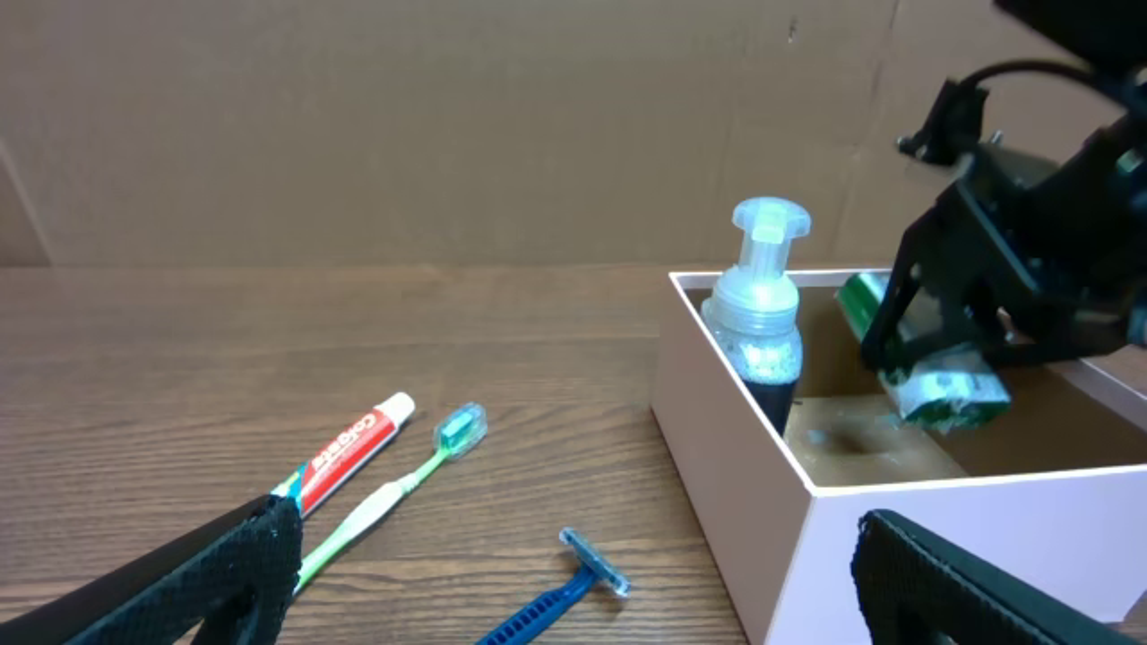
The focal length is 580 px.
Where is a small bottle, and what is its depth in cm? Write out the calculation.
Position in the image: (750, 307)
Edge pixels: (701, 312), (794, 317)
Size in pixels = √((794 - 701)² + (317 - 312)²) = 93 px
Actual size ≈ 4.5 cm
Depth = focal length · actual size / size in pixels = 580 · 4.5 / 93 = 28.1 cm
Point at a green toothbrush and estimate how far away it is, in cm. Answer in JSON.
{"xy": [459, 430], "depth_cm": 35.1}
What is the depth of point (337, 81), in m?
0.512
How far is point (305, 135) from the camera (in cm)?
53.2
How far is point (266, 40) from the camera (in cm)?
48.9
